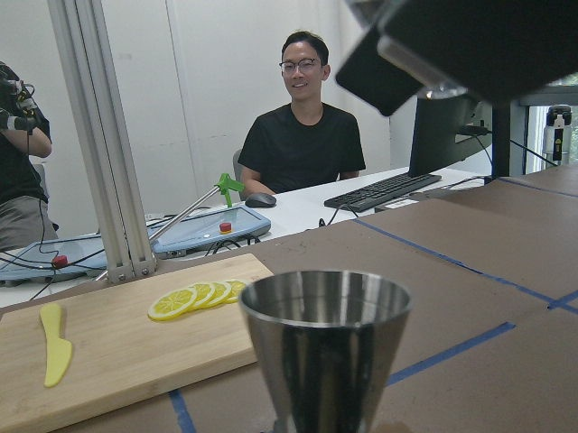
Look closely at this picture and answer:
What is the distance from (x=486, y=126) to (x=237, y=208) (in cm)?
73.6

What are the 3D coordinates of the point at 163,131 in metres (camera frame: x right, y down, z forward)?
(-0.735, -0.513, 2.457)

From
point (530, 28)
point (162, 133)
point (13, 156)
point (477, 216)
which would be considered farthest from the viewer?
point (162, 133)

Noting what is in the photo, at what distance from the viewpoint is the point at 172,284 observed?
1.827 ft

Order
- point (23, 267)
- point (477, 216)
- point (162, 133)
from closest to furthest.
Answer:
point (477, 216) < point (23, 267) < point (162, 133)

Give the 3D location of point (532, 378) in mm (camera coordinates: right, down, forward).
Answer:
(204, 134, 351)

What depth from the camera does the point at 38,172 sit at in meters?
1.534

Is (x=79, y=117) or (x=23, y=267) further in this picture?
(x=23, y=267)

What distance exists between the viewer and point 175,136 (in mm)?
2495

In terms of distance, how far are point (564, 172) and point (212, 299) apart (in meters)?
0.922

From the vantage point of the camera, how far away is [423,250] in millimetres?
632

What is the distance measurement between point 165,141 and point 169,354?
223.6 centimetres

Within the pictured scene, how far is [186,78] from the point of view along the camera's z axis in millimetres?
2446

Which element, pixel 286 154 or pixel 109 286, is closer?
pixel 109 286

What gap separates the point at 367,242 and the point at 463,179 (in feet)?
2.853

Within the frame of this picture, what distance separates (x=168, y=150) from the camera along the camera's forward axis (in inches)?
98.19

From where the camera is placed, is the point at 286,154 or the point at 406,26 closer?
the point at 406,26

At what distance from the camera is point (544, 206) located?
0.776 m

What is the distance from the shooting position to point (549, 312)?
44.3 cm

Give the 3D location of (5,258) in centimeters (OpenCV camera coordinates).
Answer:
(-74.6, 10.4, 110.0)

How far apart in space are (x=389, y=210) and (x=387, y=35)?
781 millimetres

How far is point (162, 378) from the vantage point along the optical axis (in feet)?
1.223

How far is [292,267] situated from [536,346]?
32.3cm
